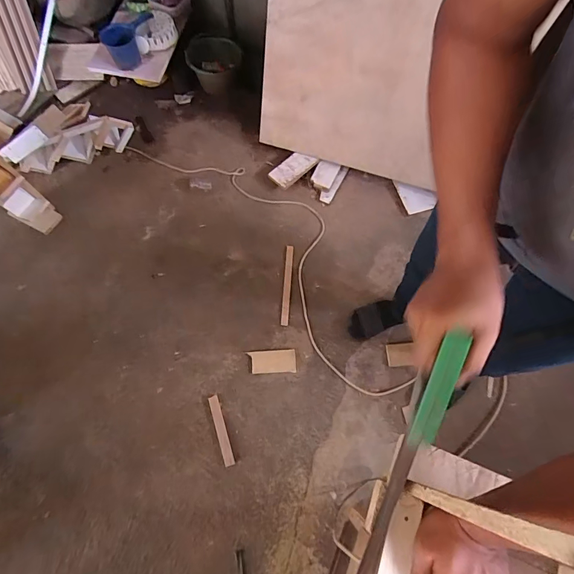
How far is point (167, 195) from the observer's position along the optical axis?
1676 mm

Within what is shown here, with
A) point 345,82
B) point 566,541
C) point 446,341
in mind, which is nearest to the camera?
point 566,541

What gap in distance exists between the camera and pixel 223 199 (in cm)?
155.0

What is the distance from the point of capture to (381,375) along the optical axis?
133.9cm

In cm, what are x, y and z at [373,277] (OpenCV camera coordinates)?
(34.6, -3.7, 145.3)

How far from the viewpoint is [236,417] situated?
4.175ft

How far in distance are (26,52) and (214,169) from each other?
100.2 centimetres

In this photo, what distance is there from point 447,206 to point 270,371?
3.456 feet

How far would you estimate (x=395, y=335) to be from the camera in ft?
4.50

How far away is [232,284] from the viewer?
1.43 m

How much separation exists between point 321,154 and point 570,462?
146.4 centimetres

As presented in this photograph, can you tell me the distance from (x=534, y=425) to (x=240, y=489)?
1.03 m

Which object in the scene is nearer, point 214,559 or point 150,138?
point 214,559

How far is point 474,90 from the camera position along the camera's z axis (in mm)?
337

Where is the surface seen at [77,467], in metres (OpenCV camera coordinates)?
(-0.727, 0.629, 1.265)

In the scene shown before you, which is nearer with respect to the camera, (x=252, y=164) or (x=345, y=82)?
(x=345, y=82)

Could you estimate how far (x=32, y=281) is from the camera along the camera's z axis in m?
1.48

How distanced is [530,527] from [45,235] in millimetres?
1771

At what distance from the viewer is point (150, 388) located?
1288mm

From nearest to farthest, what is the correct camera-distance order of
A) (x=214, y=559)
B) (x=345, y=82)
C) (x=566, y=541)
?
(x=566, y=541)
(x=214, y=559)
(x=345, y=82)

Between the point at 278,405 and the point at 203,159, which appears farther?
the point at 203,159

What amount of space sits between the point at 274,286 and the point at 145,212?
0.72 m

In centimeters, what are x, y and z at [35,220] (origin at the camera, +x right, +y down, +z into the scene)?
(-102.2, -27.2, 148.2)
